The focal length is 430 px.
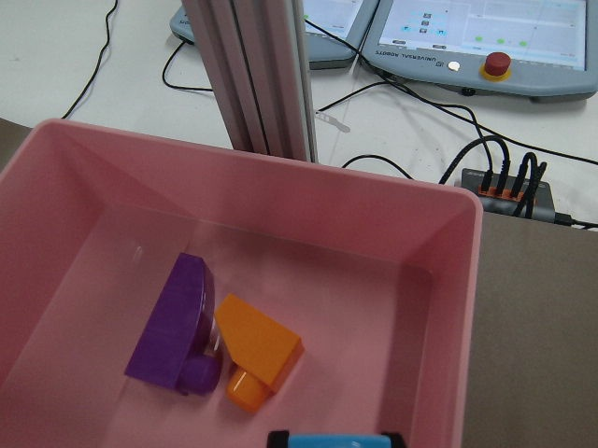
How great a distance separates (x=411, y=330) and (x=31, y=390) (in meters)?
0.289

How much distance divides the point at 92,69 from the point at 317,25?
14.14 inches

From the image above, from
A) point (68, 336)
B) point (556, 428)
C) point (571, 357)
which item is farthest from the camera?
point (68, 336)

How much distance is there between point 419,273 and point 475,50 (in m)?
0.381

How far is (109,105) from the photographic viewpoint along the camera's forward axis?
2.089 feet

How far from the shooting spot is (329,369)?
1.026ft

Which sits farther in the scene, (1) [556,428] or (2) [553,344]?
(2) [553,344]

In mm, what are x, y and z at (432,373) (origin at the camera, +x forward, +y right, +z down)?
(272, 83, 95)

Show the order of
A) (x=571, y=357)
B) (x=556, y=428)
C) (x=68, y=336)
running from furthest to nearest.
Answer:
(x=68, y=336)
(x=571, y=357)
(x=556, y=428)

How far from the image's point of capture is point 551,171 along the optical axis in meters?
0.504

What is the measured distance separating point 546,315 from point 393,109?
0.343 metres

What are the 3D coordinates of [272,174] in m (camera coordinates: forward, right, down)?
(0.298, -0.019, -0.034)

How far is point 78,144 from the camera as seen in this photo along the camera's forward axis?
1.117 feet

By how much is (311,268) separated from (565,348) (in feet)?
0.633

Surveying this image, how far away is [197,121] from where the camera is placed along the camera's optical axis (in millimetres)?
602

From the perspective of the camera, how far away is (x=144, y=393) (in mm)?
317

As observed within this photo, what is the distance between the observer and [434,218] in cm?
28.7

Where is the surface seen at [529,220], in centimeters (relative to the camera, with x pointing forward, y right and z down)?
(35.9, 19.0, -0.2)

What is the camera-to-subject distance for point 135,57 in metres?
0.687

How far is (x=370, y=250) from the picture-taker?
13.63 inches

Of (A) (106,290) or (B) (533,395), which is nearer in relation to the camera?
(B) (533,395)

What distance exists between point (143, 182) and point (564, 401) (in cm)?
35.3

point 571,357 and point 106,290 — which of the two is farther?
point 106,290
